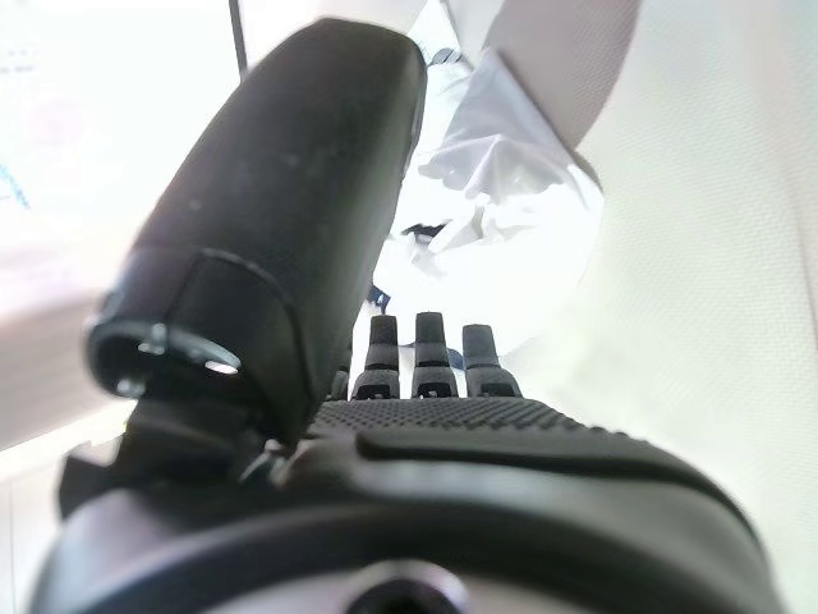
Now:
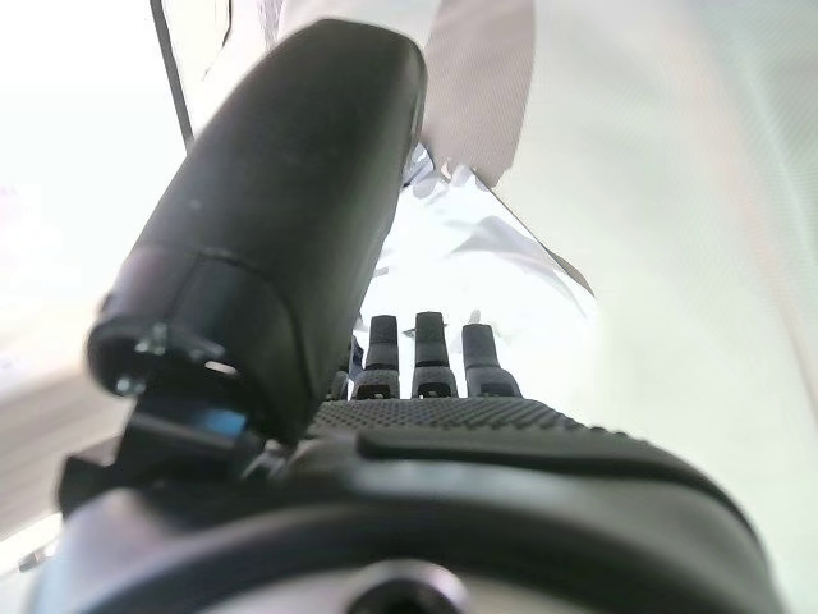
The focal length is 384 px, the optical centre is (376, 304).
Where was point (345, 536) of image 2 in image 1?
on the gripper
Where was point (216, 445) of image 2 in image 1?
on the gripper
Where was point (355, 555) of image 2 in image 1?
on the gripper
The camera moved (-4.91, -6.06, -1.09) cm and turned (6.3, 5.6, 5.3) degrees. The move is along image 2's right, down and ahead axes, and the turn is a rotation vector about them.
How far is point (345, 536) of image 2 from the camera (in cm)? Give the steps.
In image 1: it moves with the camera, so can't triangulate
Depth by eye ≈ 4.9 cm
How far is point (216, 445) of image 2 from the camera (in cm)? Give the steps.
In image 1: it moves with the camera, so can't triangulate
Depth by eye ≈ 5.2 cm
